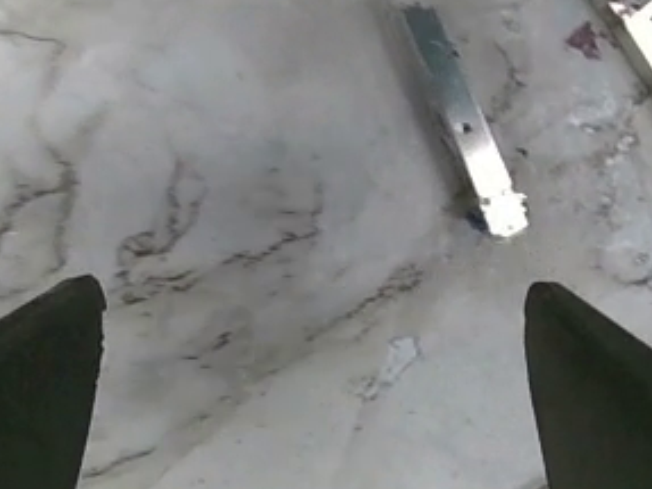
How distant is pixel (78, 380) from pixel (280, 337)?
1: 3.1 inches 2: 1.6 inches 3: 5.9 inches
1: 3.1 inches
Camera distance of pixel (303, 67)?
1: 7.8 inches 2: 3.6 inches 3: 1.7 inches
1: 7.8 inches
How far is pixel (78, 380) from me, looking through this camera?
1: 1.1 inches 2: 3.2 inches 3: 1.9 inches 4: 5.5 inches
4: 5.5 inches
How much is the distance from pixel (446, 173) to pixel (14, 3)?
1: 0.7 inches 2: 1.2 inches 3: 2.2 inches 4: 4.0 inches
4: 4.0 inches
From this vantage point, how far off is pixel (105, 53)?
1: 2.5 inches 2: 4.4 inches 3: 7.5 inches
3: 7.5 inches
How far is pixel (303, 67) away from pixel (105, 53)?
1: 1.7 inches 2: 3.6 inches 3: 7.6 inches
1: 1.7 inches
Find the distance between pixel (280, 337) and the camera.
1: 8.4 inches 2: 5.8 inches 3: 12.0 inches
1: 8.4 inches
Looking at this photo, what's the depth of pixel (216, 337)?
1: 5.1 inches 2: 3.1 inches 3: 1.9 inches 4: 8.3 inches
4: 8.3 inches
